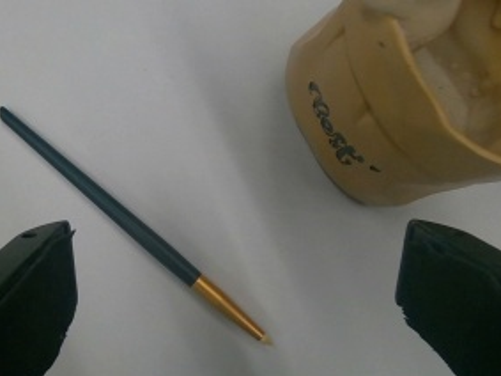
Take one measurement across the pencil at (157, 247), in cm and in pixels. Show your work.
Real size ≈ 14.8 cm
Endpoints: (0, 110), (264, 341)
Size in the image = √((264 - 0)² + (341 - 110)²) = 351 px
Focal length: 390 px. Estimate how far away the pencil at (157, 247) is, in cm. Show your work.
Depth = focal length × real size / size in the image = 390 × 14.8 / 351 = 16.4 cm
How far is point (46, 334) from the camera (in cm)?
7.8
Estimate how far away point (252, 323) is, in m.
0.156
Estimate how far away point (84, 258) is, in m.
0.163
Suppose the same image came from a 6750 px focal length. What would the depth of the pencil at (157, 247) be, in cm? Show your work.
Depth = focal length × real size / size in the image = 6750 × 14.8 / 351 = 284.6 cm
